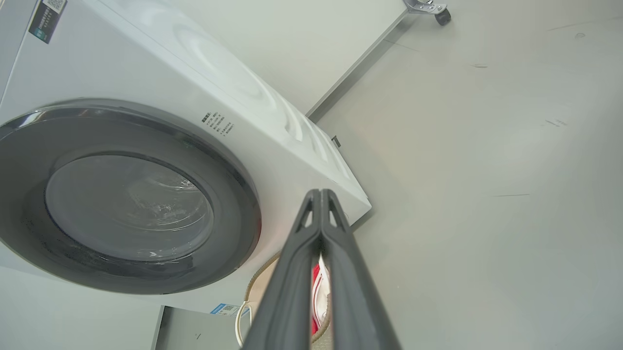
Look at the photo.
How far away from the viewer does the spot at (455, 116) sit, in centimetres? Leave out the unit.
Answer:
58.2
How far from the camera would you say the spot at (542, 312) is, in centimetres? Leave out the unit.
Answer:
31.7
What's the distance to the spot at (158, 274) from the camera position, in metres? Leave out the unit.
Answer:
0.566
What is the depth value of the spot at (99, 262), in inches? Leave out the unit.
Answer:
20.3
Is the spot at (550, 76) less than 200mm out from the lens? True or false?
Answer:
false
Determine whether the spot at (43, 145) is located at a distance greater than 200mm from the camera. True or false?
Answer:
true
